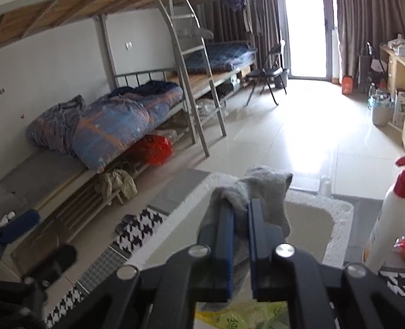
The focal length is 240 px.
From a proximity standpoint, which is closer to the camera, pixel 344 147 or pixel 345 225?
pixel 345 225

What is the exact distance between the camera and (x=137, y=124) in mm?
1379

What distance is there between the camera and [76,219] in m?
1.473

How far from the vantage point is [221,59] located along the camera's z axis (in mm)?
2945

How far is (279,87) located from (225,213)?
3376mm

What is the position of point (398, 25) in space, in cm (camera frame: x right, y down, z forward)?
(266.7, -192.6, 194.5)

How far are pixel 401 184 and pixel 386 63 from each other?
10.257 feet

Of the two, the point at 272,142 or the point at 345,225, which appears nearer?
the point at 345,225

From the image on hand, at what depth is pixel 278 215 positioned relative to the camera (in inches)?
5.09

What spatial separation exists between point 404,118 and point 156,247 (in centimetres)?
254.8

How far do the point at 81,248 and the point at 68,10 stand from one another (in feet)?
5.664

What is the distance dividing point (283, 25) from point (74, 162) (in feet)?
11.110

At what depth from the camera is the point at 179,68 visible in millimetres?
1825

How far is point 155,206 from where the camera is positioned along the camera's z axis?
508 millimetres

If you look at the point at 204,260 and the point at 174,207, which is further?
the point at 174,207

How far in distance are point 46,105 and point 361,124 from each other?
124.28 inches

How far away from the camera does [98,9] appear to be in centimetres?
163.7

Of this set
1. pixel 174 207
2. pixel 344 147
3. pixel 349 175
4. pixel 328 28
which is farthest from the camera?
pixel 328 28

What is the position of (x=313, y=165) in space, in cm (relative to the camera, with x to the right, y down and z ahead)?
(85.1, 1.6, 166.9)

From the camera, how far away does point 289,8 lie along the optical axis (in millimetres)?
2843

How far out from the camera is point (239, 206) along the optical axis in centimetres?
11.1

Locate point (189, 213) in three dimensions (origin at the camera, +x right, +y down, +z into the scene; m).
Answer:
(-0.015, 0.052, 0.247)

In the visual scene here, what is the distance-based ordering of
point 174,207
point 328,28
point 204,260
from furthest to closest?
point 328,28 → point 174,207 → point 204,260
